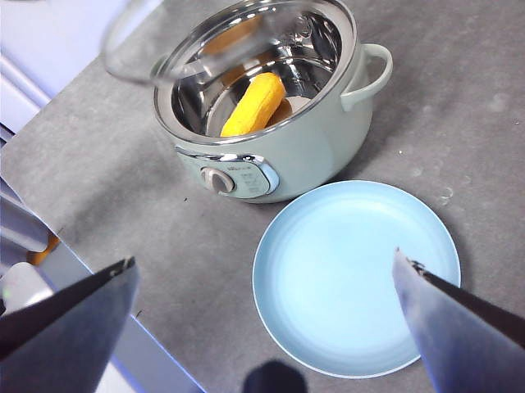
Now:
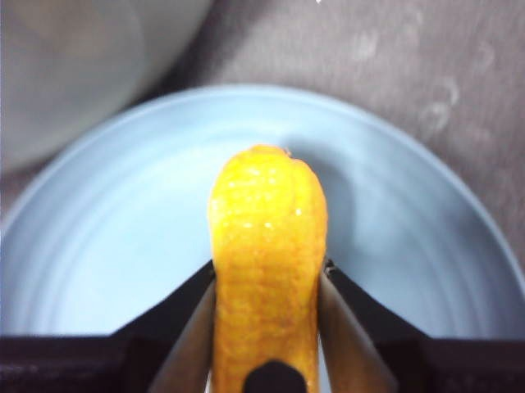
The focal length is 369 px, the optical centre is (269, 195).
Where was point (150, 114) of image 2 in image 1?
[331, 186]
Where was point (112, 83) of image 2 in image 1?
[321, 175]
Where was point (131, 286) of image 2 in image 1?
[313, 246]
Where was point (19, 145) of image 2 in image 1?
[290, 190]
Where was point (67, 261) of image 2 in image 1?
[291, 234]
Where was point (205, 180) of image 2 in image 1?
[346, 213]
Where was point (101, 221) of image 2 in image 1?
[304, 222]
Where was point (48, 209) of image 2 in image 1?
[289, 214]
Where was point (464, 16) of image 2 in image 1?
[461, 165]
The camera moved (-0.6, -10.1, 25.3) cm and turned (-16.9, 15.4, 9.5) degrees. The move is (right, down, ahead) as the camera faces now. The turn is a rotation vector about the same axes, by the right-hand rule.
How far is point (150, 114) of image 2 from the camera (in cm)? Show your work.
In image 1: (331, 186)
Lens distortion: small
Without the rotation = (331, 186) rotated by (16.9, -15.4, -9.5) degrees = (220, 71)
Disparity in x = 220 - 150 = 70 px
Pixels from centre = 220 - 269 = -49 px
Depth = (focal length * move right - pixels from centre * move ahead) / disparity = (369 * (-0.6) - (-49) * 25.3) / 70 = (-221.4 - (-1239.7)) / 70 = 1018.3 / 70 = 14.5 cm
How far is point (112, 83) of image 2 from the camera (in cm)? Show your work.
In image 1: (321, 175)
Lens distortion: small
Without the rotation = (321, 175) rotated by (16.9, -15.4, -9.5) degrees = (207, 60)
Disparity in x = 207 - 112 = 95 px
Pixels from centre = 207 - 269 = -62 px
Depth = (focal length * move right - pixels from centre * move ahead) / disparity = (369 * (-0.6) - (-62) * 25.3) / 95 = (-221.4 - (-1568.6)) / 95 = 1347.2 / 95 = 14.2 cm
